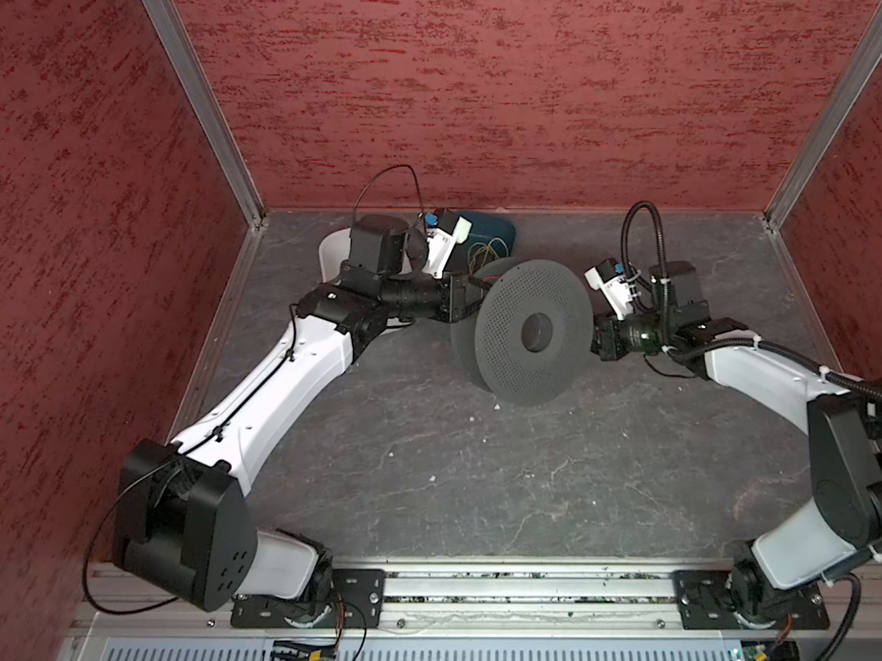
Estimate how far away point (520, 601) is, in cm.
76.9
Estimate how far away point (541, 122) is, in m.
1.076
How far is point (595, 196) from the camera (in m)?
1.235
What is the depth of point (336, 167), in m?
1.180
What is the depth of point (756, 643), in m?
0.742
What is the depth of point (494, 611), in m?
0.756
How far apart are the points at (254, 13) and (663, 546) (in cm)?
107.3
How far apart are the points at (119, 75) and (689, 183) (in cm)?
107.0
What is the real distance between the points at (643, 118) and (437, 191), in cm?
47.1
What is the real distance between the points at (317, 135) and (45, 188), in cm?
50.4
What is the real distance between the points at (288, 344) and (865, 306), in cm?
98.0
